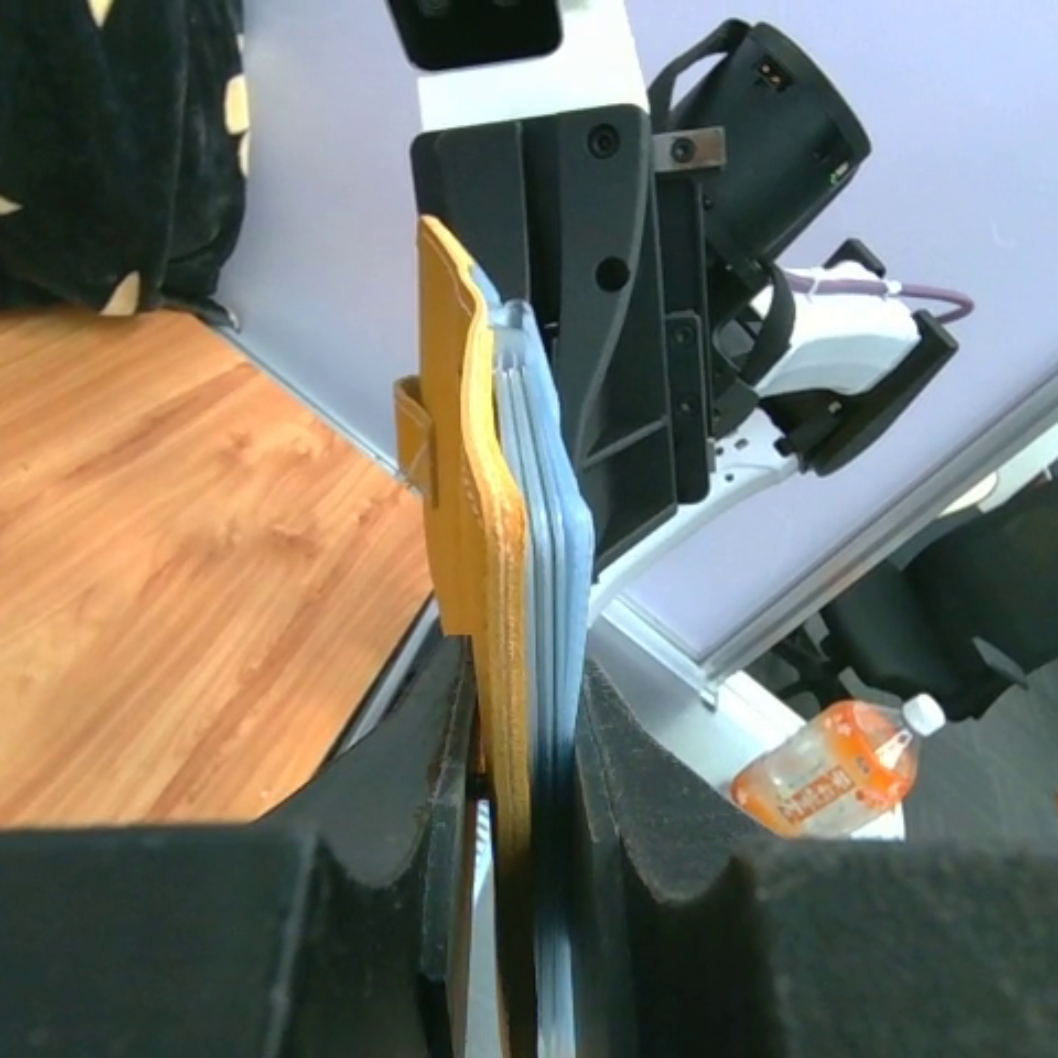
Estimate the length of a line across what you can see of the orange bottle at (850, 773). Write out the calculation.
Physical size ≈ 9.3 cm
Edges: (813, 721), (880, 814)
Apparent size = √((880 − 813)² + (814 − 721)²) = 115 px
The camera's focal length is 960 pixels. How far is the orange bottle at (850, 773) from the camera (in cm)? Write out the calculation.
Depth = focal length × physical size ÷ apparent size = 960 × 9.3 ÷ 115 = 77.6 cm
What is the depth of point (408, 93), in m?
0.808
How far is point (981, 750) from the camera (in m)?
3.536
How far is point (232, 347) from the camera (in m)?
0.868
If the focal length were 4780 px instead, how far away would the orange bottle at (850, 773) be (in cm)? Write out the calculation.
Depth = focal length × physical size ÷ apparent size = 4780 × 9.3 ÷ 115 = 386.6 cm
